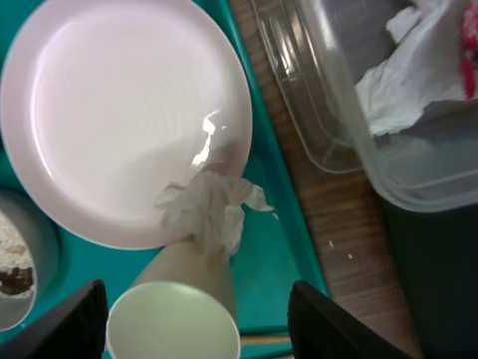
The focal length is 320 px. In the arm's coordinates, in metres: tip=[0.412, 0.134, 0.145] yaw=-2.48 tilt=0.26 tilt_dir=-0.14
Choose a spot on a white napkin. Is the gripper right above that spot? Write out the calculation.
White napkin: pixel (202, 205)
Going straight down, the gripper lands at: (231, 188)
Offset right in the image ≈ -0.018 m
Offset up in the image ≈ -0.014 m
Image right, in the arm's axes = (cos(yaw), sin(yaw)) = (cos(-2.48), sin(-2.48)) = (-0.789, -0.614)
Image up, in the arm's axes = (-sin(yaw), cos(yaw)) = (0.614, -0.789)
Move = offset right * image right + offset up * image up = -0.018 * (-0.789, -0.614) + (-0.014) * (0.614, -0.789) = (0.006, 0.022) m
Goal = tip + move = (0.412, 0.134) + (0.006, 0.022) = (0.418, 0.156) m
Distance to move = sqrt(0.006^2 + 0.022^2) = 0.023 m
Lined up (within 0.02 m)? 0.023 >= 0.02, so no
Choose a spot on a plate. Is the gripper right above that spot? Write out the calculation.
Plate: pixel (126, 108)
Going straight down, the gripper lands at: (231, 188)
Offset right in the image ≈ -0.081 m
Offset up in the image ≈ 0.049 m
Image right, in the arm's axes = (cos(yaw), sin(yaw)) = (cos(-2.48), sin(-2.48)) = (-0.789, -0.614)
Image up, in the arm's axes = (-sin(yaw), cos(yaw)) = (0.614, -0.789)
Move = offset right * image right + offset up * image up = -0.081 * (-0.789, -0.614) + 0.049 * (0.614, -0.789) = (0.094, 0.011) m
Goal = tip + move = (0.412, 0.134) + (0.094, 0.011) = (0.506, 0.145) m
Distance to move = sqrt(0.094^2 + 0.011^2) = 0.095 m
Lined up (within 0.02 m)? 0.095 >= 0.02, so no
